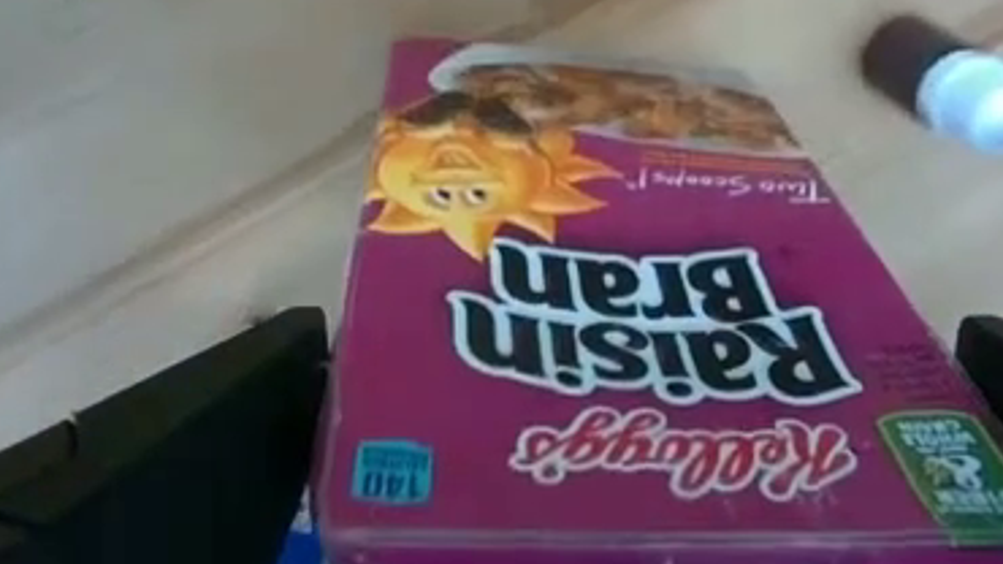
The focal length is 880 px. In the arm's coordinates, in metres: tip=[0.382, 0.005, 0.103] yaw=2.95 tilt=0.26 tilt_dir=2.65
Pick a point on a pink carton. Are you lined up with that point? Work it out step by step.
Pink carton: at (646, 410)
Where the gripper would land: (646, 348)
Error right in the picture ≈ -0.009 m
Error up in the picture ≈ 0.009 m (measured parallel to the ground, though from here the point appears below the landing spot)
Picture right, in the arm's axes = (cos(yaw), sin(yaw)) = (cos(2.95), sin(2.95)) = (-0.982, 0.190)
Picture up, in the arm's axes = (-sin(yaw), cos(yaw)) = (-0.190, -0.982)
Move = error right × picture right + error up × picture up = -0.009 × (-0.982, 0.190) + 0.009 × (-0.190, -0.982) = (0.007, -0.011) m
Target = tip + move = (0.382, 0.005) + (0.007, -0.011) = (0.389, -0.006) m
Length of the move = √(0.007² + (-0.011)²) = 0.013 m
Lined up (within 0.02 m)? 0.013 < 0.02, so yes
